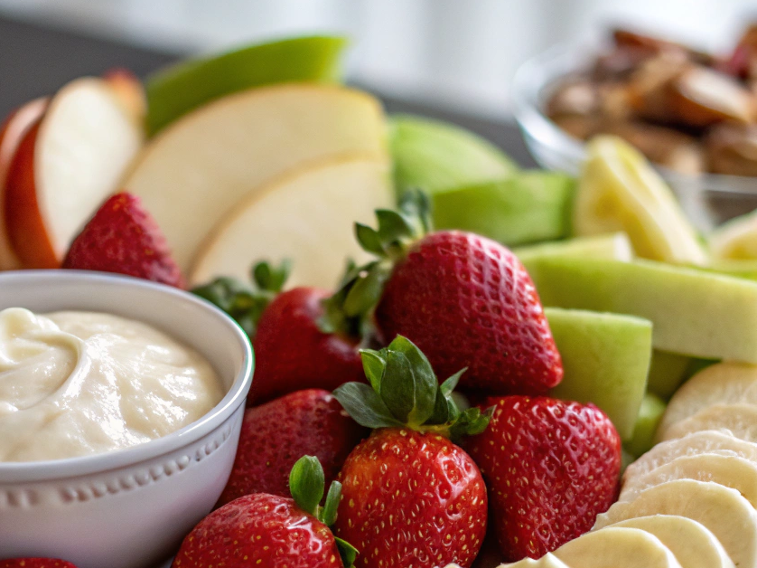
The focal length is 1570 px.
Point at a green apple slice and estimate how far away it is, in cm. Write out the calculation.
Location: (246, 154)
Edge pixels: (142, 200), (371, 96)
Size in pixels = sqrt((371 - 142)^2 + (200 - 96)^2) = 252 px
Physical size ≈ 6.5 cm
Depth = focal length * physical size / size in pixels = 1570 * 6.5 / 252 = 40.5 cm
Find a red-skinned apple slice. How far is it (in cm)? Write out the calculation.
Location: (66, 170)
Edge pixels: (22, 263), (108, 85)
Size in pixels = sqrt((108 - 22)^2 + (263 - 85)^2) = 198 px
Physical size ≈ 4.9 cm
Depth = focal length * physical size / size in pixels = 1570 * 4.9 / 198 = 38.9 cm
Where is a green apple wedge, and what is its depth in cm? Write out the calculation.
Location: (239, 75)
Edge pixels: (146, 99), (348, 42)
Size in pixels = sqrt((348 - 146)^2 + (99 - 42)^2) = 210 px
Physical size ≈ 5.6 cm
Depth = focal length * physical size / size in pixels = 1570 * 5.6 / 210 = 41.9 cm
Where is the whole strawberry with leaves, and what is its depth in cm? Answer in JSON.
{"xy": [409, 469], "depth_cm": 27.6}
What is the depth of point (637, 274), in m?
0.32
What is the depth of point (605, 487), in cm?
29.2
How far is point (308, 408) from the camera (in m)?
0.29
